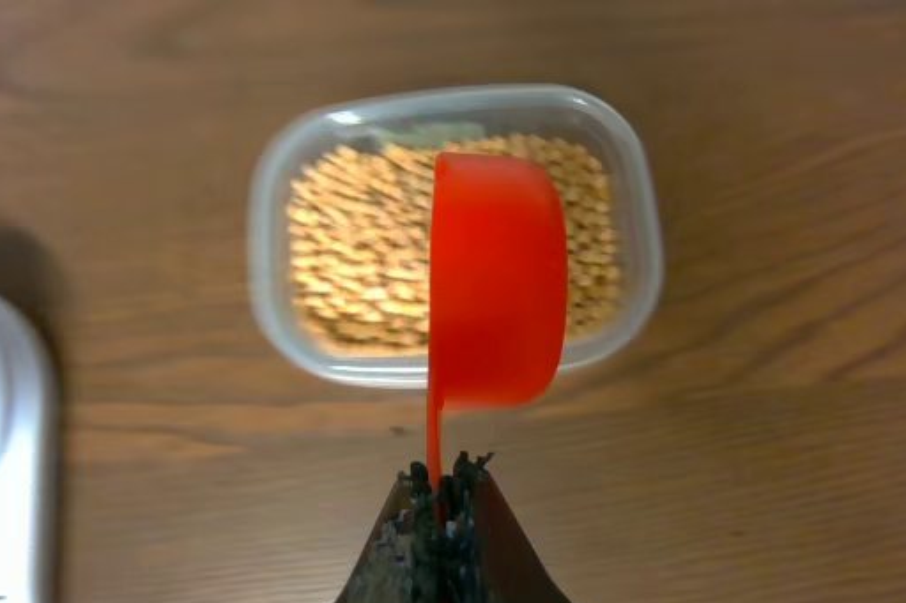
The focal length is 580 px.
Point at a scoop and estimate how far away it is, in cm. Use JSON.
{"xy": [499, 285], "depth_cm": 10.1}
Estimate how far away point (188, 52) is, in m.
0.344
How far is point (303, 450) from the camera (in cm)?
28.8
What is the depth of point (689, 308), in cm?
28.8
